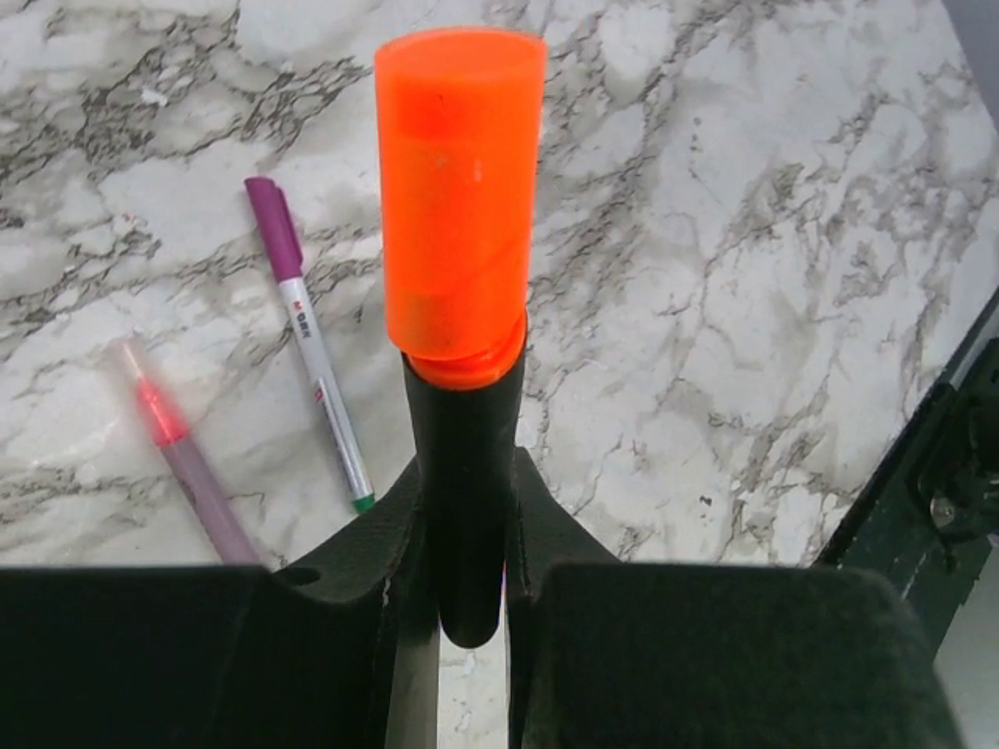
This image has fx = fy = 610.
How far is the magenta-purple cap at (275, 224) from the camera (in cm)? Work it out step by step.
Physical size ≈ 4.1 cm
Endpoints: (260, 177), (292, 277)
Apparent size = √((292 − 260)² + (277 − 177)²) = 105 px
Distance from the camera = focal length × physical size ÷ apparent size = 610 × 4.1 ÷ 105 = 23.8 cm
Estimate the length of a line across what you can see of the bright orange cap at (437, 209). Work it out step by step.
Physical size ≈ 1.5 cm
Endpoints: (383, 209), (531, 209)
Apparent size = 531 − 383 = 148 px
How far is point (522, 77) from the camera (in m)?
0.055
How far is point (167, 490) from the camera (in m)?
0.223
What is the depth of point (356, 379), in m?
0.260
